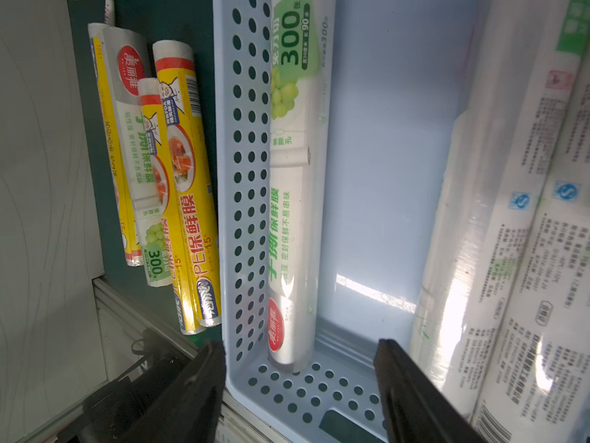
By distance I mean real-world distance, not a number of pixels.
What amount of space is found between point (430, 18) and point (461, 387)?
0.770 feet

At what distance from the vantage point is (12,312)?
18.07 inches

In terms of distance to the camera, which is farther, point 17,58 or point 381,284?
point 17,58

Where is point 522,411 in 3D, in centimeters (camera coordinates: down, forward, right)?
(10.5, 15.0, 13.5)

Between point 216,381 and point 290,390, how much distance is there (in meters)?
0.174

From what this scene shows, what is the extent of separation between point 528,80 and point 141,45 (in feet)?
1.193

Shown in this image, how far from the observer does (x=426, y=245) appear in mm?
202

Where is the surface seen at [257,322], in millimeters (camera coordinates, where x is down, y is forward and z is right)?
(97, 258, -38)

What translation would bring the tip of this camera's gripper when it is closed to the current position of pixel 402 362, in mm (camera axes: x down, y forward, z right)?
(-7, -15, 30)

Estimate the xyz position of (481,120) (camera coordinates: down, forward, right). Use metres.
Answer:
(-0.050, 0.132, 0.099)

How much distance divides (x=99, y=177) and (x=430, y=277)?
0.555m

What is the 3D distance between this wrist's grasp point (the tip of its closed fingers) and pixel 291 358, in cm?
16.3

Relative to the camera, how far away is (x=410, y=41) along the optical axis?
179 millimetres

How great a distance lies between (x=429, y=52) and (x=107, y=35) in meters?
0.336

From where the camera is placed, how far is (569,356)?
132 millimetres

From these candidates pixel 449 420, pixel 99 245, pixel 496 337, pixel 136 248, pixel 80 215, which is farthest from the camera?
pixel 99 245

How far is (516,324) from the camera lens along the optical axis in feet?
0.494

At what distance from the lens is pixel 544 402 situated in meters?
0.143

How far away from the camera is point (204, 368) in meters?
0.078

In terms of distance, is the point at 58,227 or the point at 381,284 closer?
the point at 381,284

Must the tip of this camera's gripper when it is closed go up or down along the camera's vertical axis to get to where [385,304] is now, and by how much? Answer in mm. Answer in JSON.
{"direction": "down", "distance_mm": 21}

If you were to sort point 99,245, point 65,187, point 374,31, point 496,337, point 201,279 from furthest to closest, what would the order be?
point 99,245 > point 65,187 > point 201,279 > point 374,31 > point 496,337

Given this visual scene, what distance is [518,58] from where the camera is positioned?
118 mm

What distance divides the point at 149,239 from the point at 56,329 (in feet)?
1.352

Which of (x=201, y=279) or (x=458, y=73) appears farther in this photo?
(x=201, y=279)

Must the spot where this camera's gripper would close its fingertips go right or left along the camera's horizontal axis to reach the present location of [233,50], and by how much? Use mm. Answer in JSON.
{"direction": "left", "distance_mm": 47}

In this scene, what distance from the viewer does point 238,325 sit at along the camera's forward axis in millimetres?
233
